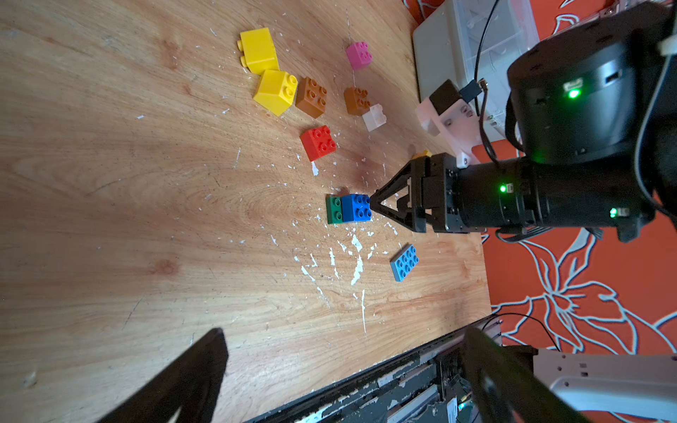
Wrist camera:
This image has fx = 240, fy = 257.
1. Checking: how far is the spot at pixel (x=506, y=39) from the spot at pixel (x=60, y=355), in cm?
The distance is about 65.3 cm.
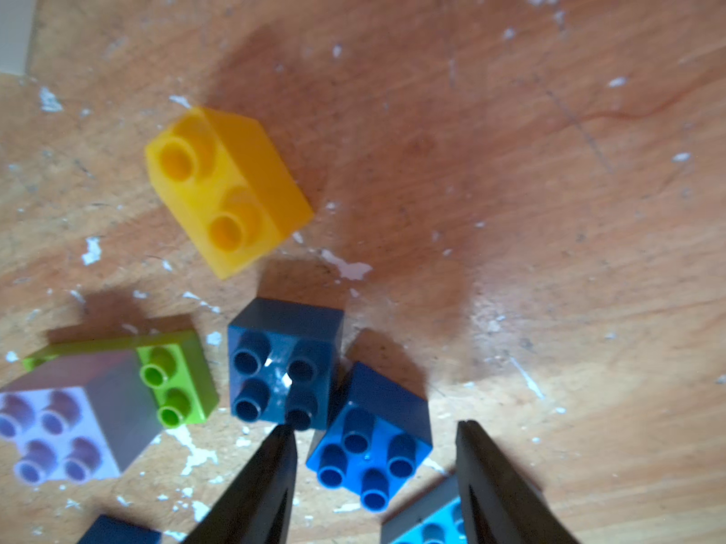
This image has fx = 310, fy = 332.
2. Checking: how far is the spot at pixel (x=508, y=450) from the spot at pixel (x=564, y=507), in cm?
The distance is about 3.7 cm.
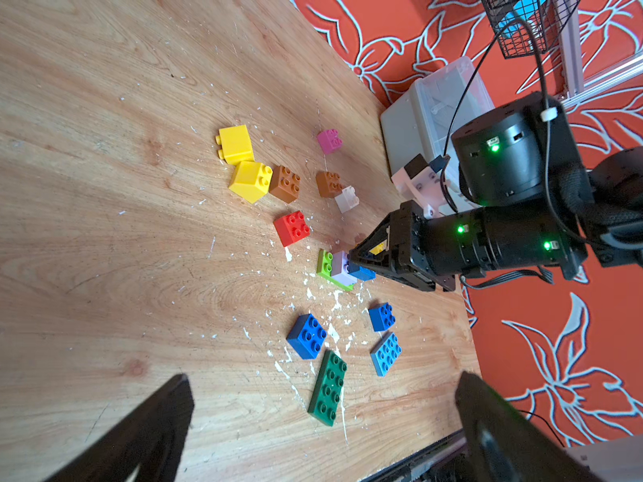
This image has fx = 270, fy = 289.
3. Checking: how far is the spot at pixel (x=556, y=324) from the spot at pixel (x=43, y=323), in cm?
The distance is about 88.6 cm.
